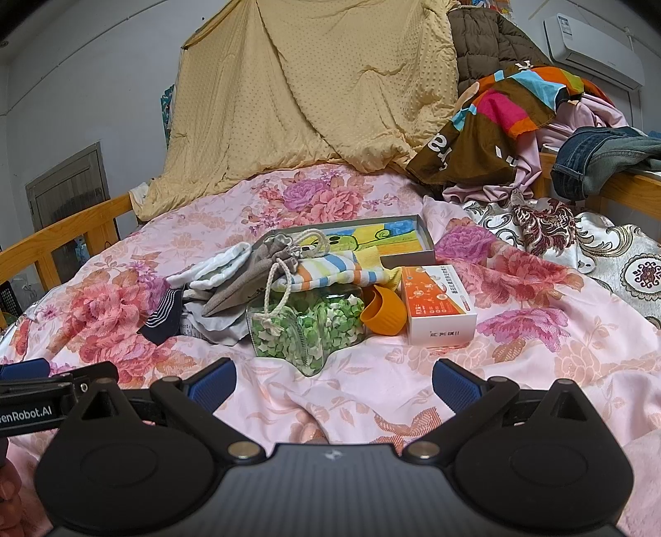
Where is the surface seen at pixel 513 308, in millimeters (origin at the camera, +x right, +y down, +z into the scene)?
(220, 27, 332)

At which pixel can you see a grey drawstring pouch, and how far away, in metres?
(248,280), 0.338 metres

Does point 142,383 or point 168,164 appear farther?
point 168,164

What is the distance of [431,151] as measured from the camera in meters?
0.727

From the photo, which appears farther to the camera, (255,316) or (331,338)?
(331,338)

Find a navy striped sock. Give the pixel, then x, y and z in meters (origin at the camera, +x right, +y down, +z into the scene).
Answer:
[163,316], at (-0.235, 0.041, 0.374)

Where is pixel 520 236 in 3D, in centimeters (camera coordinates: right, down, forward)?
(30.0, -8.1, 42.7)

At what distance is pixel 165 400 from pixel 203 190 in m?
0.951

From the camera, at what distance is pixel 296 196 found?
0.823 metres

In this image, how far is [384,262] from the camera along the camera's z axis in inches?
17.68

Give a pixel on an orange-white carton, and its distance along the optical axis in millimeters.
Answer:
[440,304], 330 millimeters

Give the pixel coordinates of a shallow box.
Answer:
(428, 237)

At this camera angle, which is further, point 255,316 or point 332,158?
point 332,158

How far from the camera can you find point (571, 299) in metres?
0.268

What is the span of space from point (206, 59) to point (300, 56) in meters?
0.465

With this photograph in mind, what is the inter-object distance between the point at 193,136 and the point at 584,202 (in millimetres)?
1302

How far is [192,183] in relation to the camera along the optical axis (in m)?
0.948

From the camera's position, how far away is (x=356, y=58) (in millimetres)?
956

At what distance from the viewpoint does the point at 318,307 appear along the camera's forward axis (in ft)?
1.111

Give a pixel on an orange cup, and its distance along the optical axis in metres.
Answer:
[382, 314], 0.330 metres

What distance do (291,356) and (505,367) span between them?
0.222 meters

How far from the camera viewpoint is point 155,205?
0.796 metres
